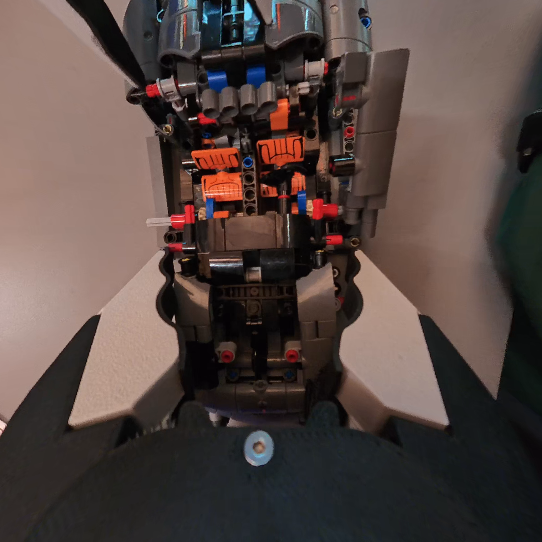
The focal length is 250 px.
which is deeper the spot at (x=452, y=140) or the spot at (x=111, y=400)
The spot at (x=452, y=140).
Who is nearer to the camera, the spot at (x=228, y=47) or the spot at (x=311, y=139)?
The spot at (x=228, y=47).
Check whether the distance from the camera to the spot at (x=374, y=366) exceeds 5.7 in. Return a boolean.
False
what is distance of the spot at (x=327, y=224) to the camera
5.1 in.
